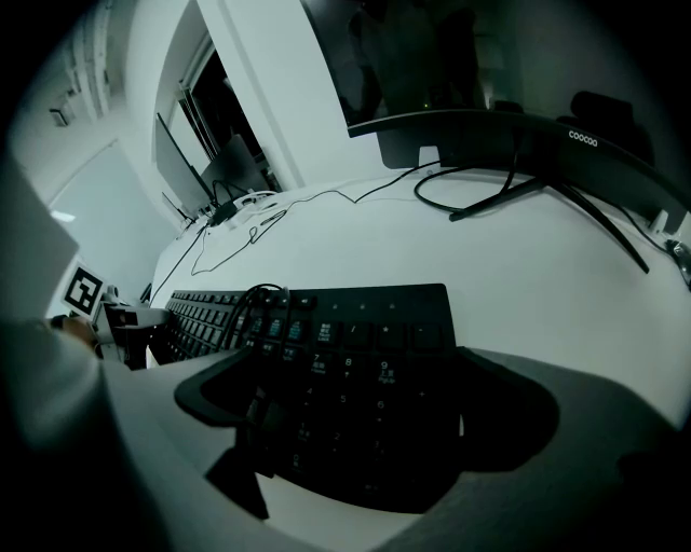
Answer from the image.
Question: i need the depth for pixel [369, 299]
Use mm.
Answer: 117

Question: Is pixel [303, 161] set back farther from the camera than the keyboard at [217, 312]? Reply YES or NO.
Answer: YES

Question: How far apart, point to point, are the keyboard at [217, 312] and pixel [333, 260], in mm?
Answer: 140

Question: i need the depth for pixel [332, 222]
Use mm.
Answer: 250

